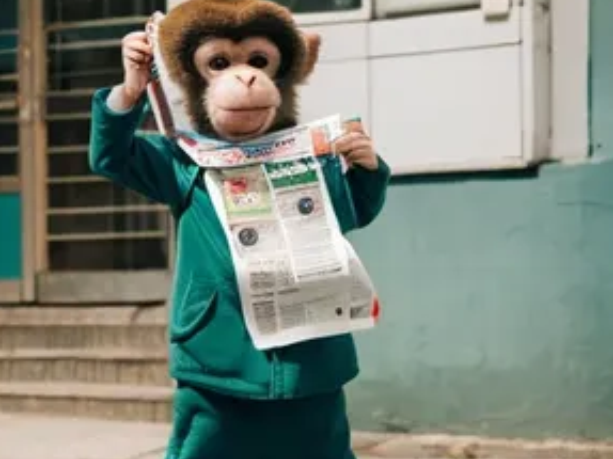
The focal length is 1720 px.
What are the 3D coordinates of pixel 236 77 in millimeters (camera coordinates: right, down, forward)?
(-196, -422, 4817)

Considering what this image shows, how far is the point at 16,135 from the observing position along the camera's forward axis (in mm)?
11844

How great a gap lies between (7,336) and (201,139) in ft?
21.6

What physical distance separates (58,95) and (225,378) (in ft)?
23.7

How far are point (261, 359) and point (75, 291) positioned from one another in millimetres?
6944

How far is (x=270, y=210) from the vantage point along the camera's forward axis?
15.6ft

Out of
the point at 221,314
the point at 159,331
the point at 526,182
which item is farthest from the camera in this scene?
the point at 159,331

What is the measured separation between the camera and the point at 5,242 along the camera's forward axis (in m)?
11.8

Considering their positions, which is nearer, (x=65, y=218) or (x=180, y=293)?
(x=180, y=293)

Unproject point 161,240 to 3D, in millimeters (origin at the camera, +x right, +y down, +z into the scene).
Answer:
(-943, 70, 11215)

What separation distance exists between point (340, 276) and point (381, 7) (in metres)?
4.75

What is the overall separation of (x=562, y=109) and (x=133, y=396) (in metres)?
3.05

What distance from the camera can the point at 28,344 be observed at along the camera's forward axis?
11.1m

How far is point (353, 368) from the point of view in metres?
4.85

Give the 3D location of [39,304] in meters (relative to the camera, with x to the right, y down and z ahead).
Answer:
(-1.79, 0.50, 11.60)

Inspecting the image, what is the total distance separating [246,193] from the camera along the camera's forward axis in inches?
188

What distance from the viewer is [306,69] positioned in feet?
16.7

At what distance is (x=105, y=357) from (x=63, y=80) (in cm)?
209

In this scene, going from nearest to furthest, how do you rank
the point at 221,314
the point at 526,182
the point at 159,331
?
the point at 221,314
the point at 526,182
the point at 159,331

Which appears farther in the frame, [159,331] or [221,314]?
[159,331]

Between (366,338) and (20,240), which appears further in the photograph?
(20,240)

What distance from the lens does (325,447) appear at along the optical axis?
4.77 m

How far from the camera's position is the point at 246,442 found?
4732mm
